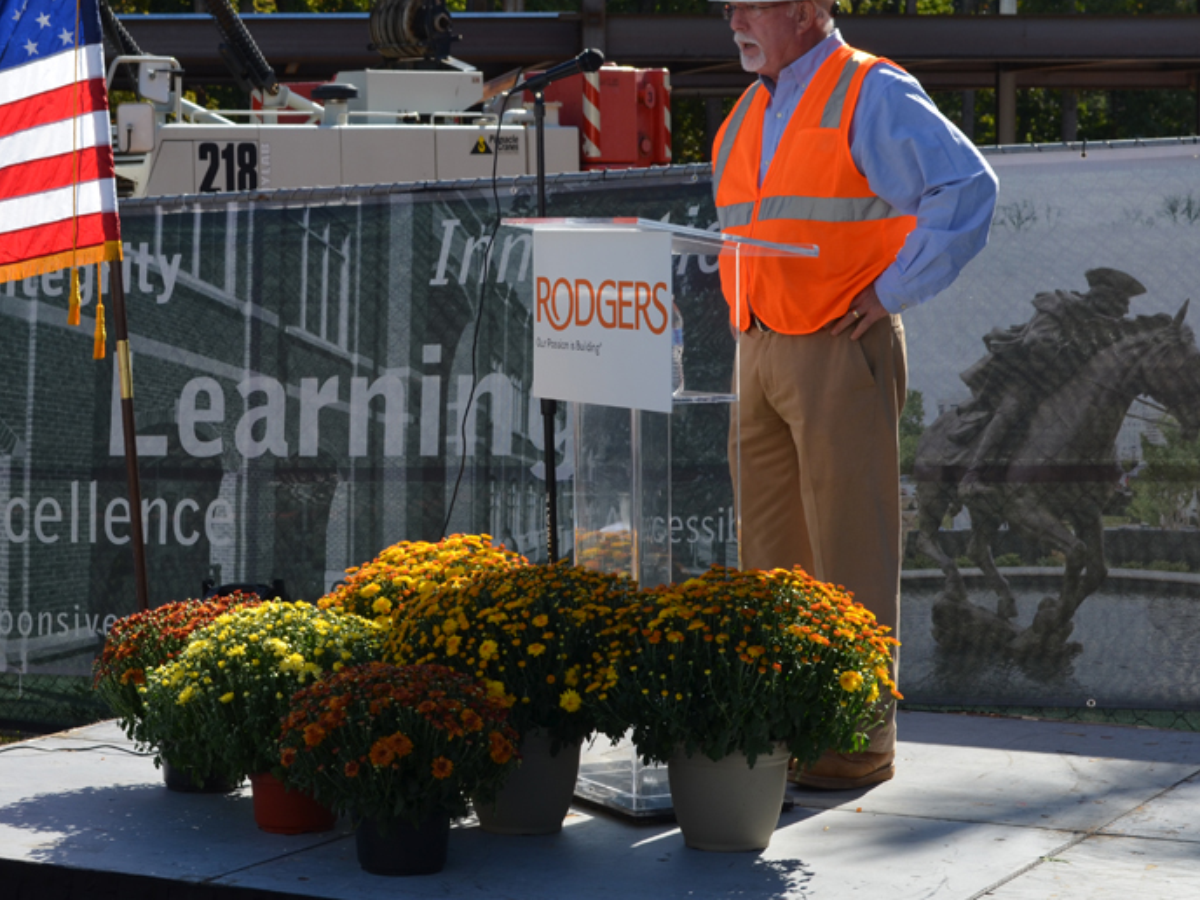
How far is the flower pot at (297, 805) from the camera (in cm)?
491.8
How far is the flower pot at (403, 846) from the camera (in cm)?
452.3
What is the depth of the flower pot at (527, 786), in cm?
485.5
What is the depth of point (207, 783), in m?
5.379
